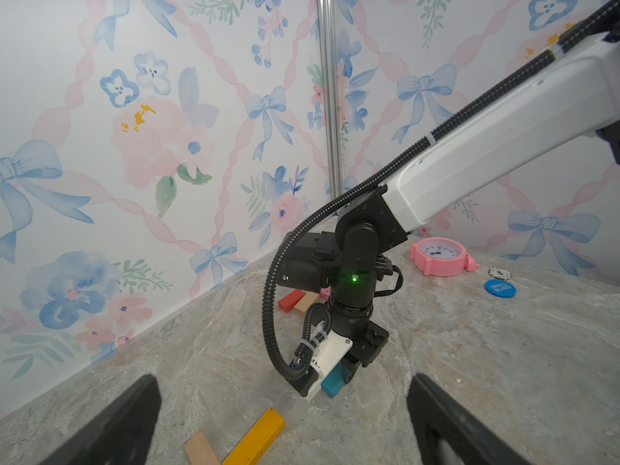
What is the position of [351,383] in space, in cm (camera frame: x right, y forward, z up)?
(6.4, 42.1, -22.6)

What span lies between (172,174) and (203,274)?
0.823 feet

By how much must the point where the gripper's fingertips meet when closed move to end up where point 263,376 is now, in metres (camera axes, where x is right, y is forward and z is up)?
(-0.073, 0.346, -0.182)

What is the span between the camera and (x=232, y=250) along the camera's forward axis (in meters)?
0.724

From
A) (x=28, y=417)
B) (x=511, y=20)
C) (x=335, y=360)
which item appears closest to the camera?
(x=335, y=360)

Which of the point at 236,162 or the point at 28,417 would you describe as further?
the point at 236,162

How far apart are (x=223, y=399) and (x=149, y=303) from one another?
30.7cm

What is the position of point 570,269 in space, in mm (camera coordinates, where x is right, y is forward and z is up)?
(578, 638, -78)

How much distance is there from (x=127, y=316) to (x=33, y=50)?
48.0 cm

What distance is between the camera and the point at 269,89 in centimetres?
71.8

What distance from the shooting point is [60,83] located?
1.337 ft

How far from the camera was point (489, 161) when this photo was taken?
239mm

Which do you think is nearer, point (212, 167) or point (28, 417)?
point (28, 417)

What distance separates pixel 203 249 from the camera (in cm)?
65.6

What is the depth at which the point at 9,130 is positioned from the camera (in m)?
0.373

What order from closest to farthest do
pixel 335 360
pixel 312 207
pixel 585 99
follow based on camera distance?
pixel 585 99
pixel 335 360
pixel 312 207

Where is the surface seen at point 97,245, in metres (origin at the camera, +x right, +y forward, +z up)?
(-0.430, 0.486, -0.024)

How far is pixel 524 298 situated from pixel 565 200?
0.228m

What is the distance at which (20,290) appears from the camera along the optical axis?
1.346ft

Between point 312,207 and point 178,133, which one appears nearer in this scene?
point 178,133

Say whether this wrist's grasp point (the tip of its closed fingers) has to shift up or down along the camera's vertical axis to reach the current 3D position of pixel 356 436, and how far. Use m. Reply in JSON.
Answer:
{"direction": "down", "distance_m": 0.207}

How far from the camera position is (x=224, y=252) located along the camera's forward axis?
704 mm

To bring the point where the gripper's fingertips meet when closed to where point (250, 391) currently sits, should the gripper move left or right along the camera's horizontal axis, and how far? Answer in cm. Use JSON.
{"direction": "left", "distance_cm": 9.1}

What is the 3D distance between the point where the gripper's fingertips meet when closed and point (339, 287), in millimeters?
235

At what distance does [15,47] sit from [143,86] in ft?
0.591

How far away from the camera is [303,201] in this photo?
2.993ft

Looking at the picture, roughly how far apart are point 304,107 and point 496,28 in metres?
0.469
